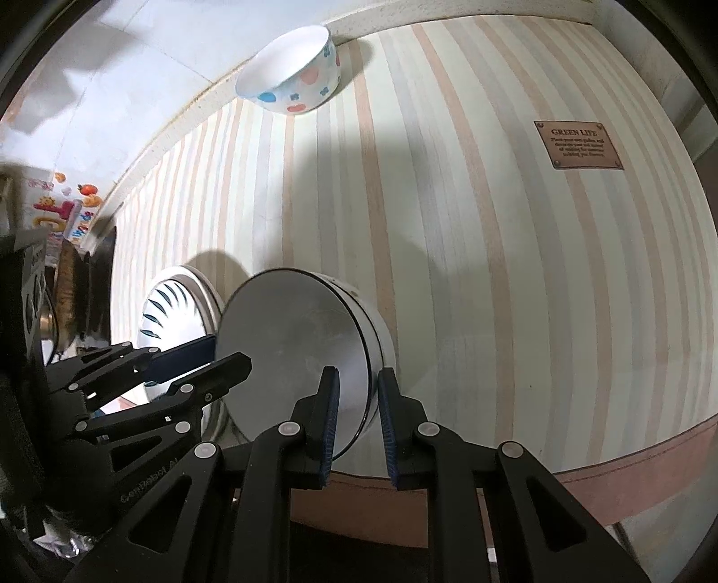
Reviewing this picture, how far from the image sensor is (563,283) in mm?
154

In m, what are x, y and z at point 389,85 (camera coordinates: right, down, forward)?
(0.028, -0.210, 0.208)

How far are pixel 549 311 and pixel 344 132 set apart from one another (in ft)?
0.744

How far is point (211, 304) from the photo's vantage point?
0.243 meters

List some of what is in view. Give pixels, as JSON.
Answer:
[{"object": "brown label", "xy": [579, 146]}]

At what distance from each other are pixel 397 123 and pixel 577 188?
0.517 ft

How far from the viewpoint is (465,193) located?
18.3 cm

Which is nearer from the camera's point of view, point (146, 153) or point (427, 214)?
point (427, 214)

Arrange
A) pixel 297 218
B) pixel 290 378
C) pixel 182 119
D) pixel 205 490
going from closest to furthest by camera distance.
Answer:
pixel 205 490, pixel 290 378, pixel 297 218, pixel 182 119

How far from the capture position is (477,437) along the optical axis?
6.78 inches

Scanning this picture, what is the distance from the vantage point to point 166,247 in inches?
13.08

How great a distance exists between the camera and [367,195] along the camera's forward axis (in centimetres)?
21.3

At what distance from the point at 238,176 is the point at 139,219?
313 mm

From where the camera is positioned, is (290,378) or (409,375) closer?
(290,378)

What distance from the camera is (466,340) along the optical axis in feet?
0.591

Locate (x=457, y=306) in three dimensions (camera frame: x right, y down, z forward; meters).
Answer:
(0.067, 0.002, 0.184)

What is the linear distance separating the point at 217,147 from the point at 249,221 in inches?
6.20

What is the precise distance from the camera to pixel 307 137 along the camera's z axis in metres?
0.239
